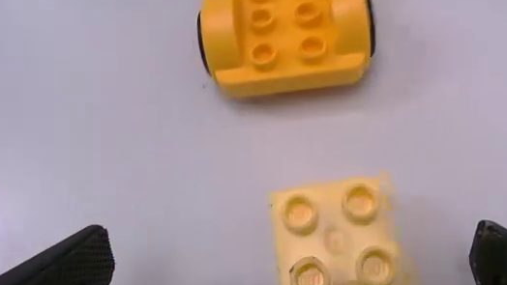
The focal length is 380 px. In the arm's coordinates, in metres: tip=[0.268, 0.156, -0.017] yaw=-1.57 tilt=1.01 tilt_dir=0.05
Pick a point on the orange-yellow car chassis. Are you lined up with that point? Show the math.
Orange-yellow car chassis: at (288, 11)
Spot straight below the gripper: (291, 247)
Error right in the image ≈ 0.001 m
Error up in the image ≈ 0.080 m
Image right, in the arm's axes = (cos(yaw), sin(yaw)) = (cos(-1.57), sin(-1.57)) = (0.001, -1.000)
Image up, in the arm's axes = (-sin(yaw), cos(yaw)) = (1.000, 0.001)
Move = error right × image right + error up × image up = 0.001 × (0.001, -1.000) + 0.080 × (1.000, 0.001) = (0.080, -0.001) m
Goal = tip + move = (0.268, 0.156) + (0.080, -0.001) = (0.348, 0.155) m
Length of the move = √(0.080² + (-0.001)²) = 0.080 m
Lined up (within 0.02 m)? 0.080 ≥ 0.02, so no
